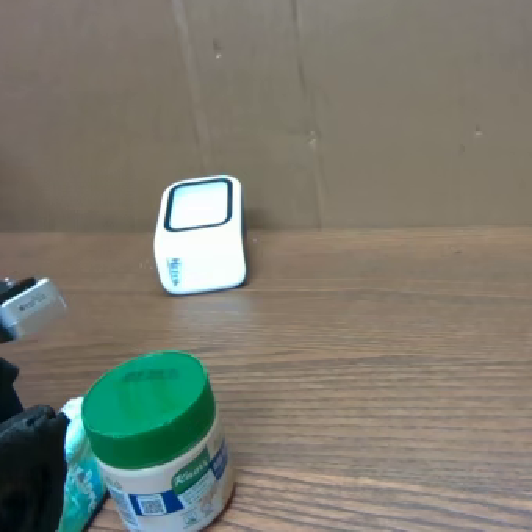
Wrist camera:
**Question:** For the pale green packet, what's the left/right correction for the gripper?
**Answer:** 143mm to the left

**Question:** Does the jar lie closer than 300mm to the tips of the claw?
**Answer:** yes

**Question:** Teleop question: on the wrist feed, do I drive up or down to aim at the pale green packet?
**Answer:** down

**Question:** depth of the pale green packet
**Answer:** 286mm

